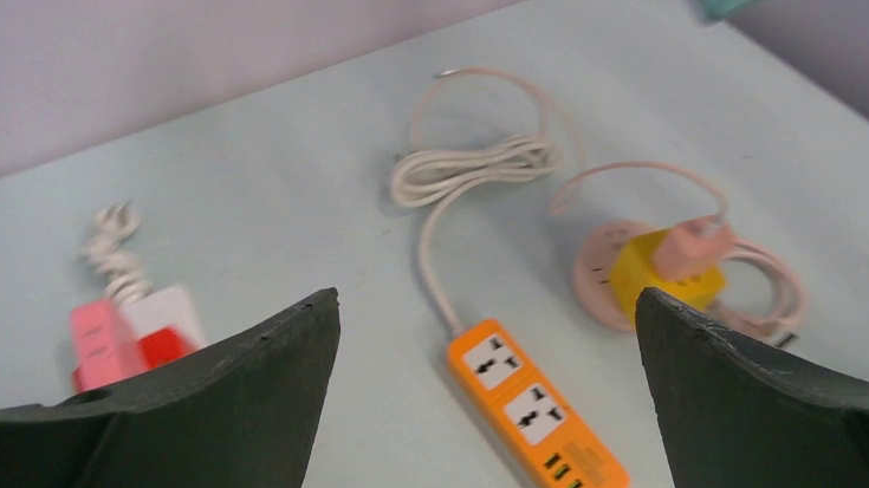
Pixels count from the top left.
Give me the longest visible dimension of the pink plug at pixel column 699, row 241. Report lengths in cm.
About 5.8 centimeters.
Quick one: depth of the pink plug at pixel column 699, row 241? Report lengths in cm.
About 33.9 centimeters.
